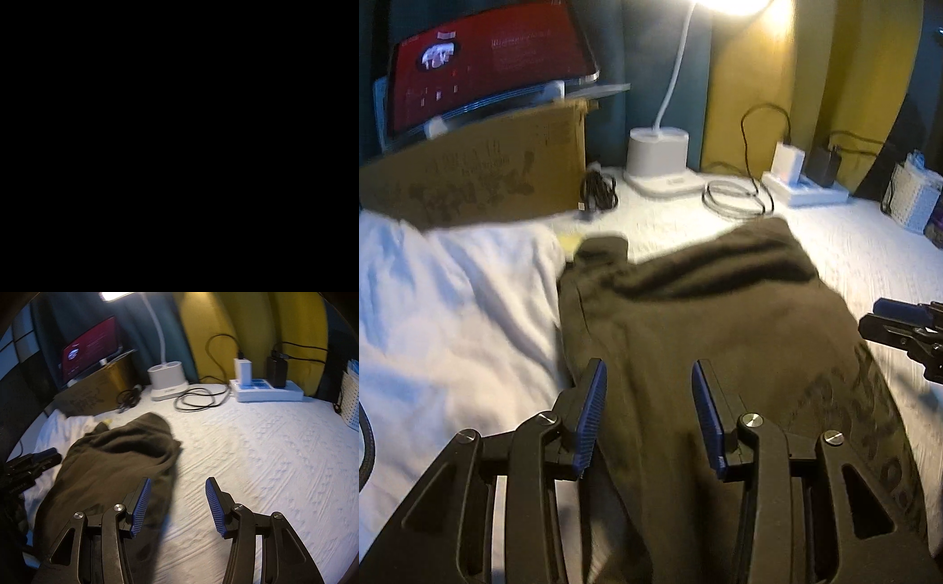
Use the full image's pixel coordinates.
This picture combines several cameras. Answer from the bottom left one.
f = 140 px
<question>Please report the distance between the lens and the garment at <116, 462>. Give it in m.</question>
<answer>0.191 metres or so.</answer>
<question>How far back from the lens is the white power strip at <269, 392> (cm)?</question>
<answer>Looks like 23.6 centimetres.</answer>
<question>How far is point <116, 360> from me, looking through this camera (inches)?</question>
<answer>Somewhere near 11.5 inches.</answer>
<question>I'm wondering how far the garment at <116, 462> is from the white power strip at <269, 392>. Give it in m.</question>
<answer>roughly 0.324 metres</answer>
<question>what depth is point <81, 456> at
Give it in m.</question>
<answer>I'd say 0.220 metres.</answer>
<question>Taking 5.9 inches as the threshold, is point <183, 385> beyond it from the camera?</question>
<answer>yes</answer>
